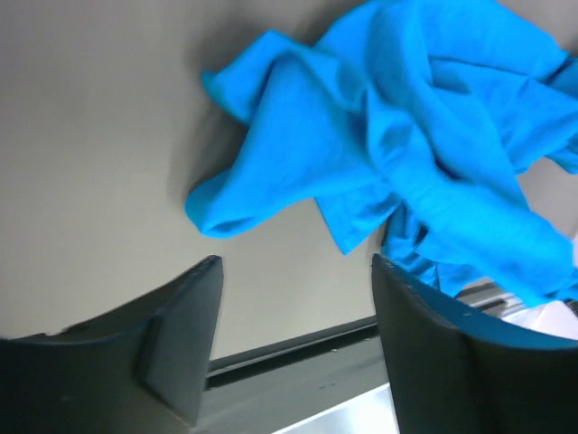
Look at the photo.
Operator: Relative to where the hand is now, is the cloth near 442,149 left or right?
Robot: Right, I think.
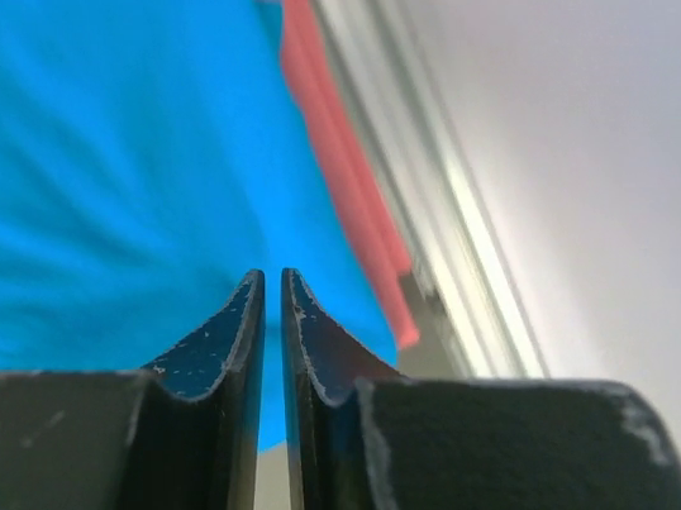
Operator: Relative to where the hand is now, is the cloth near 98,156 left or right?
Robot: Left, I think.
